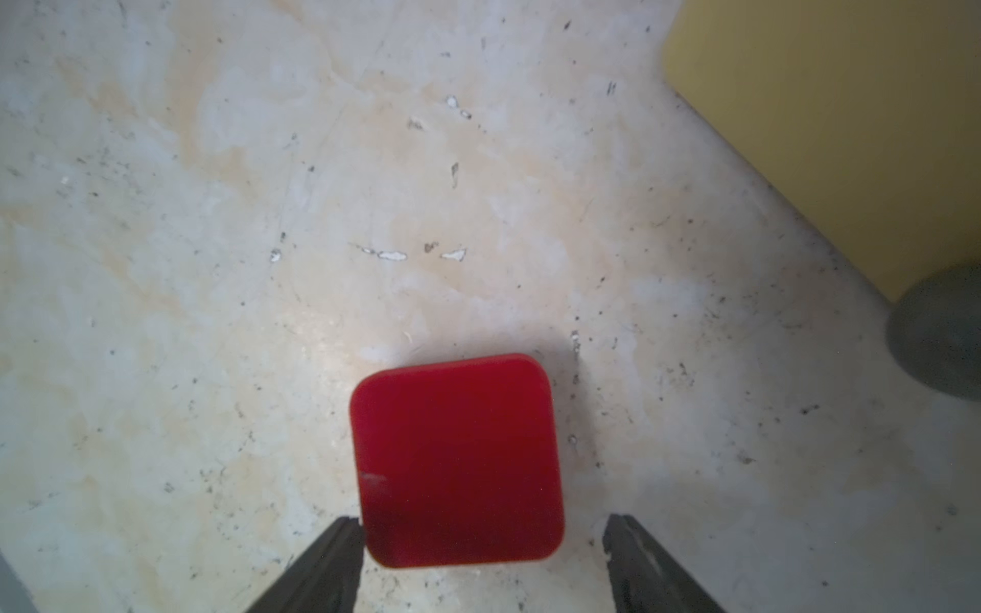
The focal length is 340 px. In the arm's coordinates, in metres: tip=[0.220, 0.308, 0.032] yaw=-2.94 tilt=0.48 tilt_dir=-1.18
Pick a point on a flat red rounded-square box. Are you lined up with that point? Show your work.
Flat red rounded-square box: at (457, 462)
Where the gripper would land: (487, 519)
Offset right in the image ≈ -0.008 m
Offset up in the image ≈ 0.017 m
Image right, in the arm's axes = (cos(yaw), sin(yaw)) = (cos(-2.94), sin(-2.94)) = (-0.980, -0.200)
Image up, in the arm's axes = (-sin(yaw), cos(yaw)) = (0.200, -0.980)
Move = offset right × image right + offset up × image up = -0.008 × (-0.980, -0.200) + 0.017 × (0.200, -0.980) = (0.011, -0.015) m
Goal = tip + move = (0.220, 0.308) + (0.011, -0.015) = (0.231, 0.293) m
Distance to move = √(0.011² + (-0.015)²) = 0.019 m
Lined up (within 0.02 m)? 0.019 < 0.02, so yes
